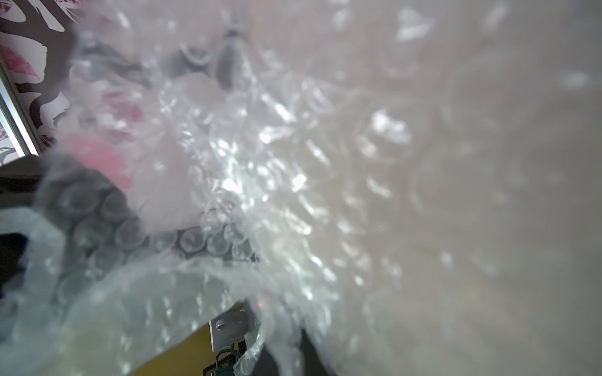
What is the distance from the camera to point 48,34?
38.5 centimetres

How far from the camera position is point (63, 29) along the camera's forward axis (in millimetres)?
389

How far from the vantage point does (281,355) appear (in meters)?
0.063

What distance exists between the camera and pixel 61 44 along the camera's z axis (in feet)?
1.304

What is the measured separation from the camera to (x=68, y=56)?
1.345 feet

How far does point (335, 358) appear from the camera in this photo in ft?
0.371

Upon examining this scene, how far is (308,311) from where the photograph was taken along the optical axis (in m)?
0.122
